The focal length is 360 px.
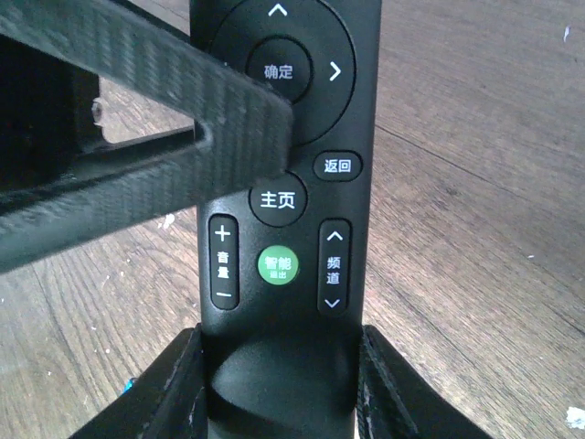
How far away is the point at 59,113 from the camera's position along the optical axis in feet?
0.300

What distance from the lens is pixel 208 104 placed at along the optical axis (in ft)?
0.203

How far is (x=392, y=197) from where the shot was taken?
212 mm

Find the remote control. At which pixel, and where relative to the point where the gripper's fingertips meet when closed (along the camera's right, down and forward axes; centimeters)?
(274, 384), offset (-0.5, 0.4, -1.2)

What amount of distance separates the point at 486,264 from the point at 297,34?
0.164 metres

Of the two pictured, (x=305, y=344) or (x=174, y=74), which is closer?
(x=174, y=74)

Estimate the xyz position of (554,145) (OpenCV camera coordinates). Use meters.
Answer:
(0.136, -0.038, 0.182)

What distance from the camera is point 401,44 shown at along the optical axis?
23.3 cm

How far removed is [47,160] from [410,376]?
101 mm

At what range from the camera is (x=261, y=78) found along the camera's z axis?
70mm

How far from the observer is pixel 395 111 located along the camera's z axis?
0.224m

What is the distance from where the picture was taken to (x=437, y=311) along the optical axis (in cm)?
18.8

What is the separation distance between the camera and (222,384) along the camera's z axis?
3.34 inches

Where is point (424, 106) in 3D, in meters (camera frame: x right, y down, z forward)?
(0.082, -0.069, 0.216)

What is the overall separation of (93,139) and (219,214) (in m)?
0.058

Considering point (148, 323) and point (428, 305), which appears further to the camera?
point (148, 323)

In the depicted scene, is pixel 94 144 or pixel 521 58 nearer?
pixel 94 144
